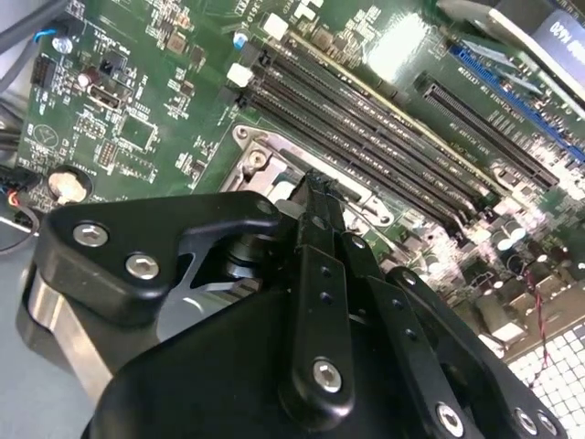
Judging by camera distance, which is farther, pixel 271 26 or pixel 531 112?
pixel 531 112

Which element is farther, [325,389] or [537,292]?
[537,292]

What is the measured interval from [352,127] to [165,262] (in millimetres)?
130

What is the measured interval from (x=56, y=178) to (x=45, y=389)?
0.699 ft

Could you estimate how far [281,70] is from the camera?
160mm

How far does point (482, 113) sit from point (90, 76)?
0.181 meters

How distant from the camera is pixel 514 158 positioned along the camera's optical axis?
0.579ft

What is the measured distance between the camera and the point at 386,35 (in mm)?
154

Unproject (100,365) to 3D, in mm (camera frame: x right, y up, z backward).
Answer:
(-33, -26, -62)

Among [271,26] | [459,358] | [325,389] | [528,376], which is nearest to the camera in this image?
[325,389]

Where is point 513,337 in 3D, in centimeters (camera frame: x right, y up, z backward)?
(13.9, -7.4, -22.4)

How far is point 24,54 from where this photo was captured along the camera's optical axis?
0.135 m

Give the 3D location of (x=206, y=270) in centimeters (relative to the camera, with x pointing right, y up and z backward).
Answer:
(-2.4, -1.5, -10.3)

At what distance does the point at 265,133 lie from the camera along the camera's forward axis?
0.590 ft

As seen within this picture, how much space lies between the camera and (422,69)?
162 millimetres

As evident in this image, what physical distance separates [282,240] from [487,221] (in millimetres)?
131

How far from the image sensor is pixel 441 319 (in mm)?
103

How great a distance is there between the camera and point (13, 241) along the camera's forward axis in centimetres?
20.3

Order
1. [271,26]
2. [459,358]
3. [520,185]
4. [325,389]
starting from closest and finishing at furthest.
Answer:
[325,389] < [459,358] < [271,26] < [520,185]

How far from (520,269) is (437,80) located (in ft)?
0.401

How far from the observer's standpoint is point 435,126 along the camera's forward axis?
0.579 feet

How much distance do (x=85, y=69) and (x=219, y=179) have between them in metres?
0.081

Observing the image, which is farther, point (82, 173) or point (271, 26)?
point (82, 173)
